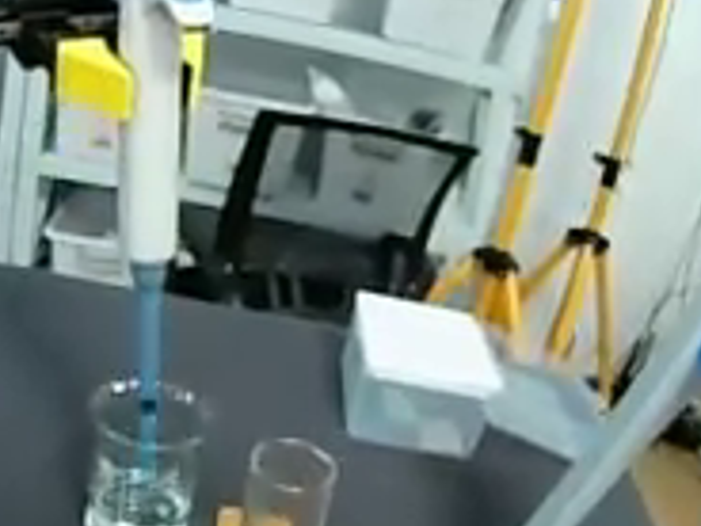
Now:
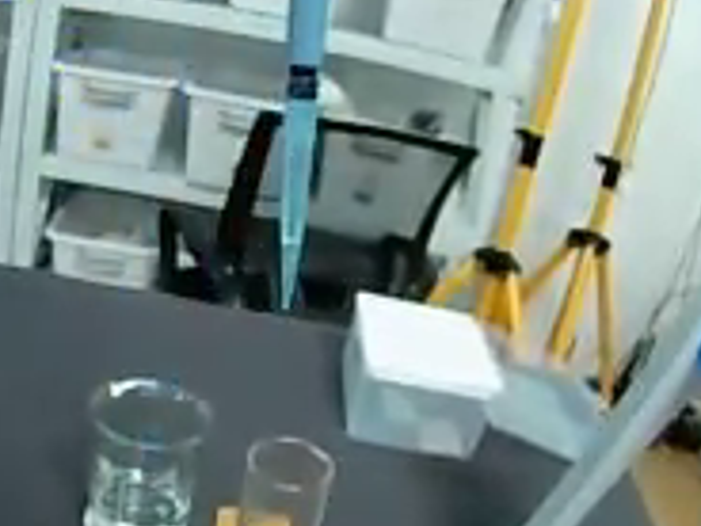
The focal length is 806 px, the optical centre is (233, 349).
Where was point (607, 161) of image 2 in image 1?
[606, 160]
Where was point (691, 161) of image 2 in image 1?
[690, 160]
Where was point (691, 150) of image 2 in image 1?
[690, 149]
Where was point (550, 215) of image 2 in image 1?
[549, 214]
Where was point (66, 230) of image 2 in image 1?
[65, 229]
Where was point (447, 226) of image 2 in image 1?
[446, 225]
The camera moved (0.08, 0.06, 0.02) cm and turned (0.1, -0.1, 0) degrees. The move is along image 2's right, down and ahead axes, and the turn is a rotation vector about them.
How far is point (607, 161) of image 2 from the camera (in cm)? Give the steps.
In image 1: (606, 160)
Lens distortion: too large to triangulate
Depth ≈ 179.4 cm
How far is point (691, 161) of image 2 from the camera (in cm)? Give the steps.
In image 1: (690, 160)
Lens distortion: too large to triangulate
Depth ≈ 219.0 cm
